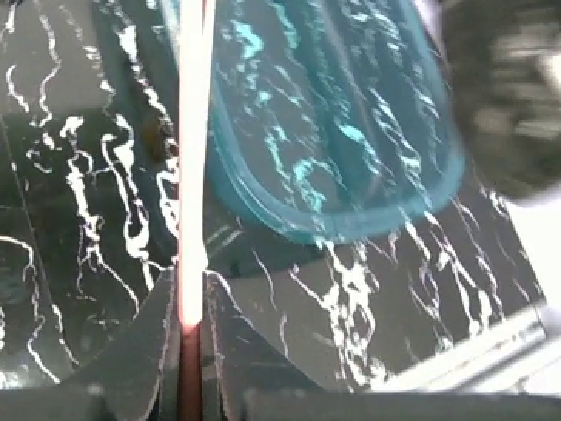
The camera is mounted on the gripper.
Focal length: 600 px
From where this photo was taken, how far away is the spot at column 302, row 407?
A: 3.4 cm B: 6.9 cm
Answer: A
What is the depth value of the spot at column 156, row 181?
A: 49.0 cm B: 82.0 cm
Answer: A
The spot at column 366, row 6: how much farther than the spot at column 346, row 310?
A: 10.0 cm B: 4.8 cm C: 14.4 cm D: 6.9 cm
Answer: C
